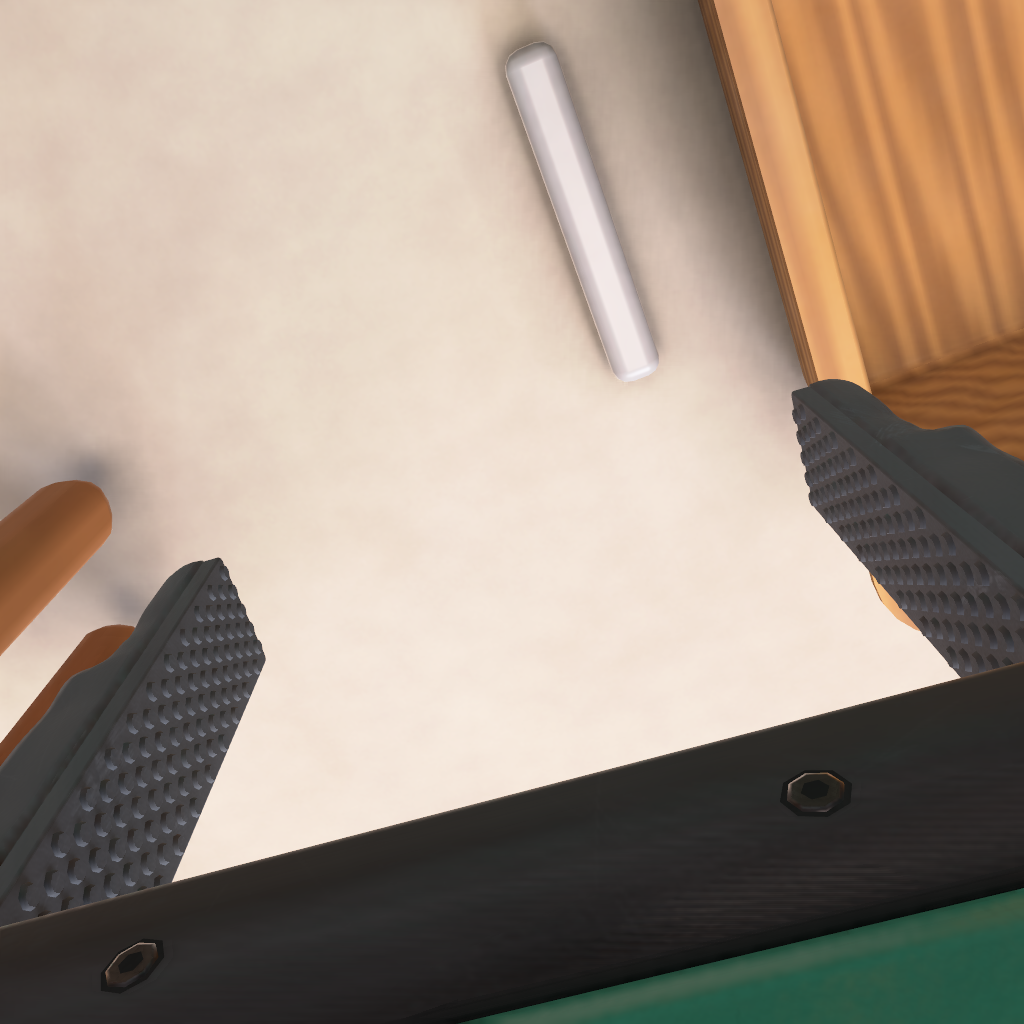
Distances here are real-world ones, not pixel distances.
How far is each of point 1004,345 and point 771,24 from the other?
0.34 m

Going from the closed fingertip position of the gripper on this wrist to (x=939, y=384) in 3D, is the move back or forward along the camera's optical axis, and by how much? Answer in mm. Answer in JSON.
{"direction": "forward", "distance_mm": 407}

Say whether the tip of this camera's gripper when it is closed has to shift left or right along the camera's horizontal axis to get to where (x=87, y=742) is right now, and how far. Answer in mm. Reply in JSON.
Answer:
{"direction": "left", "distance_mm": 58}

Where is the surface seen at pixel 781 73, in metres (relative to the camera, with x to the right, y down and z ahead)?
(0.099, -0.161, 0.355)

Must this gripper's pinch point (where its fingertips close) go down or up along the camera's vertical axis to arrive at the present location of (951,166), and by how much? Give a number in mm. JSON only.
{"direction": "up", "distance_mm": 207}

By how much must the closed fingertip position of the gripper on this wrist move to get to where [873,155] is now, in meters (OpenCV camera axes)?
(0.211, -0.213, 0.381)

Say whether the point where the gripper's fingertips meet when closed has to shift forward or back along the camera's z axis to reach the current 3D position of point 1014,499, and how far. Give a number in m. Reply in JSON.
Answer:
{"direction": "back", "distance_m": 0.070}

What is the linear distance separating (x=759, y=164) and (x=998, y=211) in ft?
0.97

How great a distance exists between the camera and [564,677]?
70.4 centimetres

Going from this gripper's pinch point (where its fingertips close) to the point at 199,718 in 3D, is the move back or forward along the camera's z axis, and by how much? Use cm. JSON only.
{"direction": "back", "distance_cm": 2.7}

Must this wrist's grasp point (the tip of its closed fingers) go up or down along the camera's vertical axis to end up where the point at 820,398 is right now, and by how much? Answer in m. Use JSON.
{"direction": "up", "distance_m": 0.023}

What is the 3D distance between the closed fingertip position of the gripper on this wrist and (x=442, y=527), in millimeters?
475

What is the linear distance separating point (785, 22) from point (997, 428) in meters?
0.26

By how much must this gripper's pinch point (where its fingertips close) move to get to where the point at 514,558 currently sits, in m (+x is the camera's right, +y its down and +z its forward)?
(0.001, 0.028, 0.482)

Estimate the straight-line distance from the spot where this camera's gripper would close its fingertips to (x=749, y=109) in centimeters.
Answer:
24.8

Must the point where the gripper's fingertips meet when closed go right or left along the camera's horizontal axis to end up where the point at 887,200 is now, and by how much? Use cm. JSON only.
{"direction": "right", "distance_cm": 22.3}

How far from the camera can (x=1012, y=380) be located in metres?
0.57

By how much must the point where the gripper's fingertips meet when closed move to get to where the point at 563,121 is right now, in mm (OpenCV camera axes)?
(28, -220, 350)

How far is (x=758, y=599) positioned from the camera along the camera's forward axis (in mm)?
683

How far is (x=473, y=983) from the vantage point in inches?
2.35
